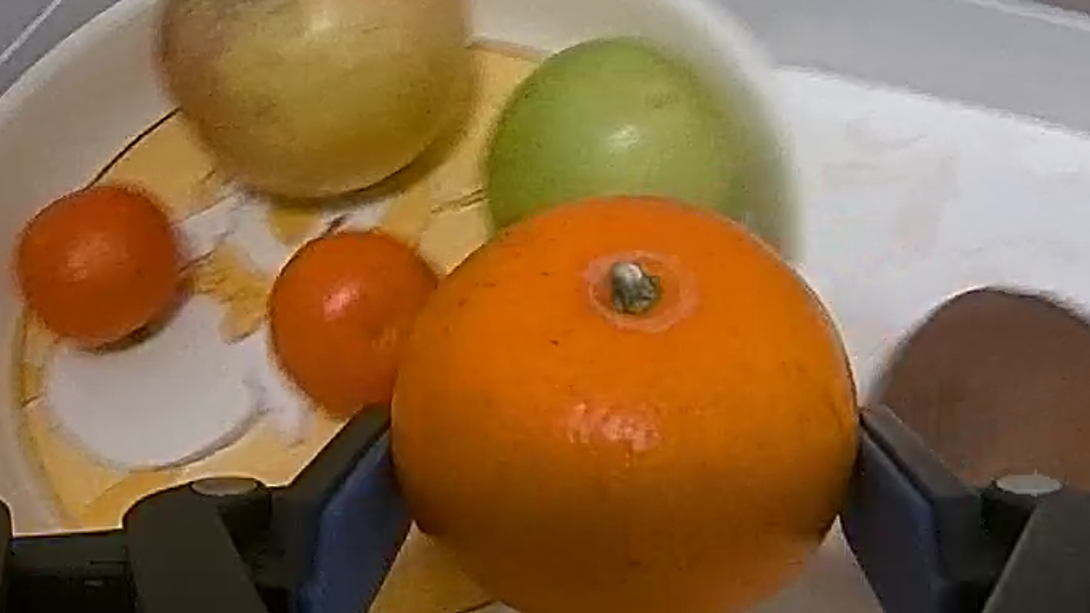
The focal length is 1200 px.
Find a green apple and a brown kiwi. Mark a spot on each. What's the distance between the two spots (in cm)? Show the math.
Green apple: at (626, 132), depth ≈ 22.8 cm
Brown kiwi: at (1012, 389), depth ≈ 20.7 cm
Gap in the image plane ≈ 8.4 cm
Depth gap = 22.8 − 20.7 = 2.1 cm
Straight-line distance = √(gap in the image plane² + depth gap²) = √(8.4² + 2.1²) = 8.7 cm
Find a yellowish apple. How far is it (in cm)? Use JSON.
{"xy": [313, 60], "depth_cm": 24.1}
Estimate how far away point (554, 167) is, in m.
0.230
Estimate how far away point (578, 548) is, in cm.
11.3
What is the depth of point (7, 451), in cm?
23.0
